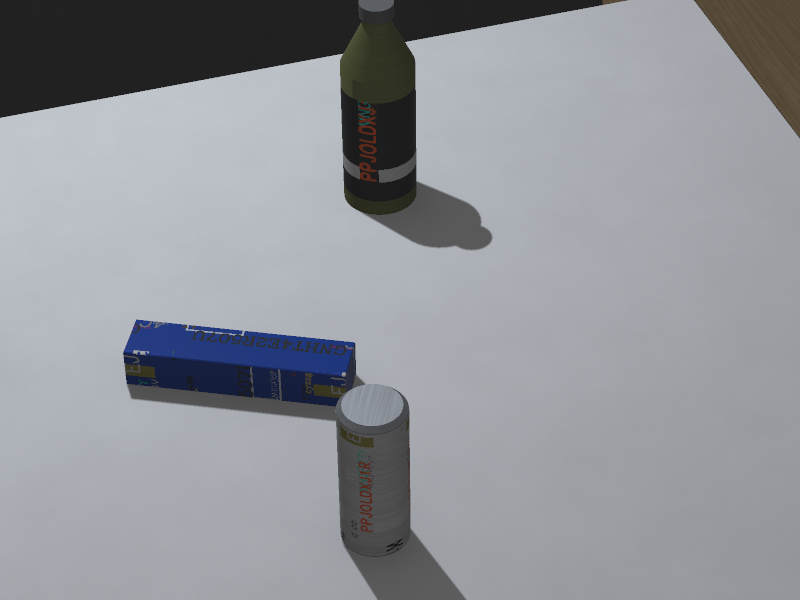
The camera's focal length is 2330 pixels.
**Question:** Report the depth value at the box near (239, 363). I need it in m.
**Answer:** 1.86 m.

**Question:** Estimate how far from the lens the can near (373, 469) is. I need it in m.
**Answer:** 1.68 m.

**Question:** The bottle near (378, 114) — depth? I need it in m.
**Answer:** 2.00 m.

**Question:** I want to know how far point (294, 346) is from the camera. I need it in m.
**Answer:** 1.88 m.

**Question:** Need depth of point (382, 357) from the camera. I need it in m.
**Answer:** 1.92 m.

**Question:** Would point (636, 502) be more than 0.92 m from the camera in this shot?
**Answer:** Yes.

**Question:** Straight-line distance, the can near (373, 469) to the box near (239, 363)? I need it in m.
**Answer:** 0.22 m.

